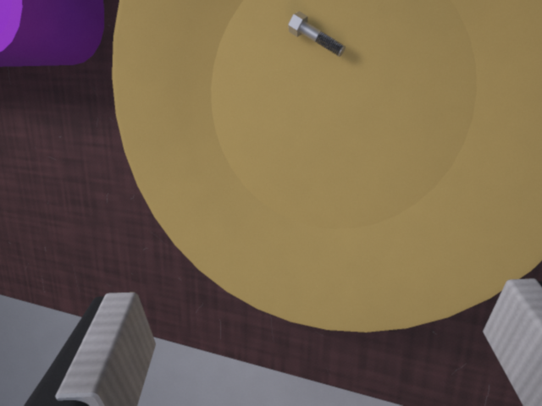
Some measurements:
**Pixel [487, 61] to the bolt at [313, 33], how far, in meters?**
0.081 m

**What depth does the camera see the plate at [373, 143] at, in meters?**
0.187 m

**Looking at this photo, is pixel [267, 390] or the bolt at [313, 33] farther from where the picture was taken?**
Pixel [267, 390]

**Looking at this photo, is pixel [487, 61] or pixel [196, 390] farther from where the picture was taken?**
Pixel [196, 390]

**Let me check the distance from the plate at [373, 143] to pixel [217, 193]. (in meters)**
0.097 m

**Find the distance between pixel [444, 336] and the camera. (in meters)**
0.201 m

